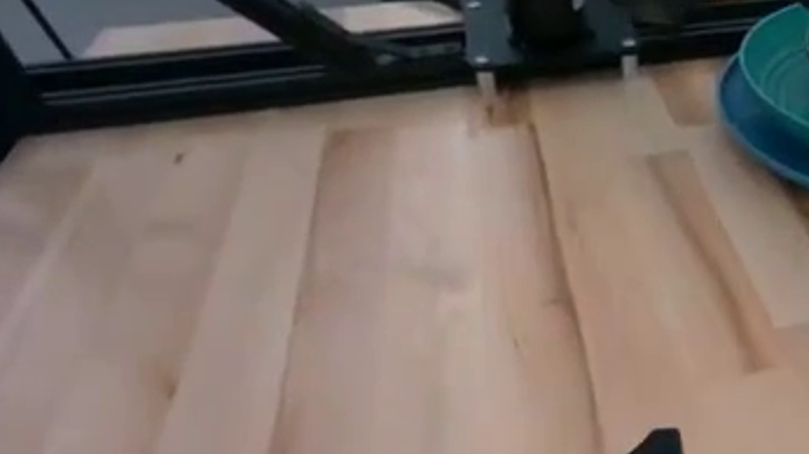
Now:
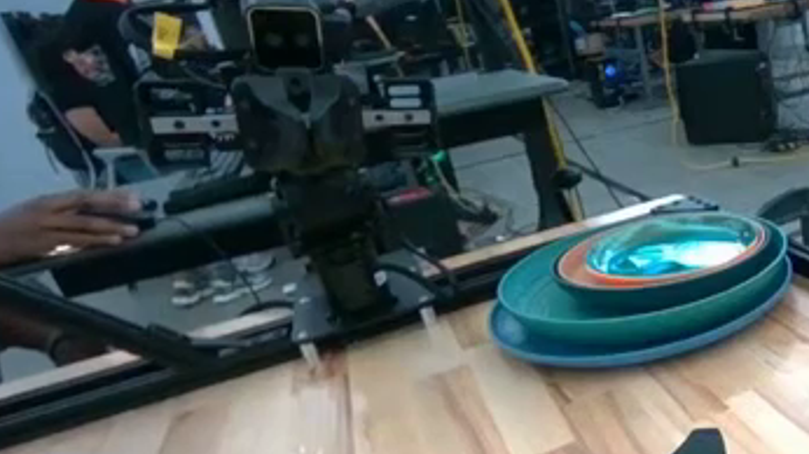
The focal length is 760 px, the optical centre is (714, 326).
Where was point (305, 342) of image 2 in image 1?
[483, 70]
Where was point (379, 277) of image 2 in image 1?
[577, 0]
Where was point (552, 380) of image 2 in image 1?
[803, 206]
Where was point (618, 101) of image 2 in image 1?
out of view
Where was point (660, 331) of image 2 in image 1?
out of view
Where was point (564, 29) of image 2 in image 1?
out of view
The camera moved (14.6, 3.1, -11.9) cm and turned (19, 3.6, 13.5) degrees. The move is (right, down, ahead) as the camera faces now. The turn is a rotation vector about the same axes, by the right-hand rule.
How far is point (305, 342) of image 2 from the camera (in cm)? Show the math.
In image 1: (483, 70)
Lens distortion: small
Corrected for the turn = (483, 70) rotated by (-19, -3.6, -13.5) degrees = (417, 391)
Shift in x = 417 - 305 = 112 px
Pixels from centre = 417 - 714 = -297 px
Depth = (focal length * move right - pixels from centre * move ahead) / shift = (760 * 14.6 - (-297) * (-11.9)) / 112 = (11096 - 3534.3) / 112 = 7561.7 / 112 = 67.5 cm
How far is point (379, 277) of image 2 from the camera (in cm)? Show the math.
In image 1: (577, 0)
Lens distortion: small
Corrected for the turn = (577, 0) rotated by (-19, -3.6, -13.5) degrees = (499, 308)
Shift in x = 499 - 379 = 120 px
Pixels from centre = 499 - 714 = -215 px
Depth = (focal length * move right - pixels from centre * move ahead) / shift = (760 * 14.6 - (-215) * (-11.9)) / 120 = (11096 - 2558.5) / 120 = 8537.5 / 120 = 71.1 cm
